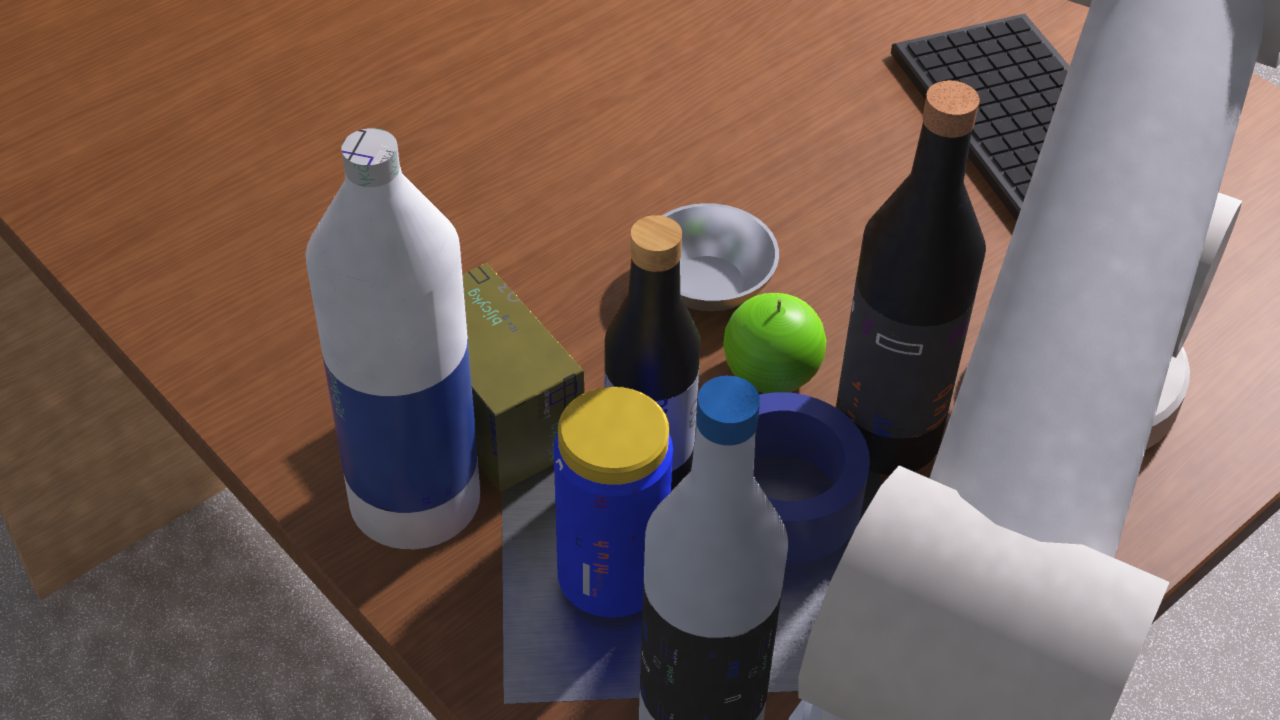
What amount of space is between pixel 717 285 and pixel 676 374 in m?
0.25

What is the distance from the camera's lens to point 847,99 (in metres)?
1.45

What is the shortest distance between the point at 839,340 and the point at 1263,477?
0.31 m

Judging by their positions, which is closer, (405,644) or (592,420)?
(592,420)

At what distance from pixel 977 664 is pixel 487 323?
562 mm

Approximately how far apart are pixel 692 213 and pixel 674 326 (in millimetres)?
281

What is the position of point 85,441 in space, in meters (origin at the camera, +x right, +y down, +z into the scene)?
(-0.675, 0.099, 2.097)

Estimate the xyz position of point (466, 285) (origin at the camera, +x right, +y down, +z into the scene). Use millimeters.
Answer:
(-119, -51, 1181)

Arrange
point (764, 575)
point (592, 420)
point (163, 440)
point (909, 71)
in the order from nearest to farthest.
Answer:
point (764, 575) < point (592, 420) < point (909, 71) < point (163, 440)

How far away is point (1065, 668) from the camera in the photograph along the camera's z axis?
25.88 inches

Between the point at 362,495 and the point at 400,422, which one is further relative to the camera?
the point at 362,495

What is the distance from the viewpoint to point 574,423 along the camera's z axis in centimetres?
100.9

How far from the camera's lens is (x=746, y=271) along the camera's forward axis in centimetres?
130.1

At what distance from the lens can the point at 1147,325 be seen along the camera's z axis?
74.4 cm

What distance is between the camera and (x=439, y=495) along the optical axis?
1.10 metres

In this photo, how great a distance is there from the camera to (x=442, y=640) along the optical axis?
1.09 m

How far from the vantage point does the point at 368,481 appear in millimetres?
1088
